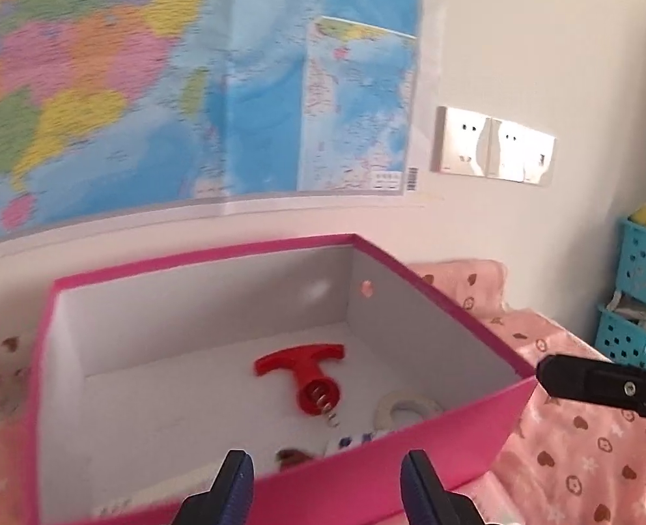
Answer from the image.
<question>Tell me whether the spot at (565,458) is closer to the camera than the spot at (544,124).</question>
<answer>yep</answer>
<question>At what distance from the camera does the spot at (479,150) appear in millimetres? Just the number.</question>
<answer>488</answer>
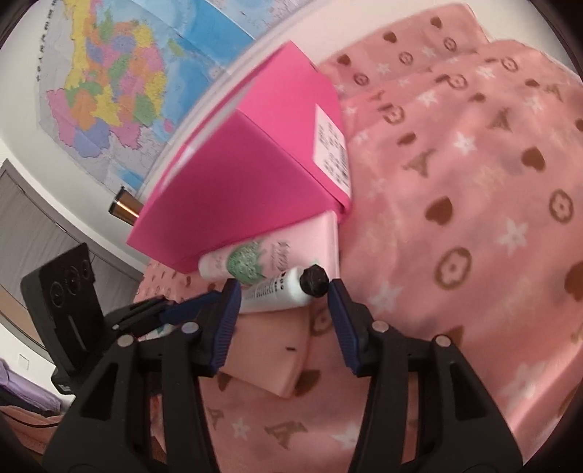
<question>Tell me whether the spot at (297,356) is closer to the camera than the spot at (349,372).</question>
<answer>nope</answer>
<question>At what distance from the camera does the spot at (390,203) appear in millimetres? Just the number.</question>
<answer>130</answer>
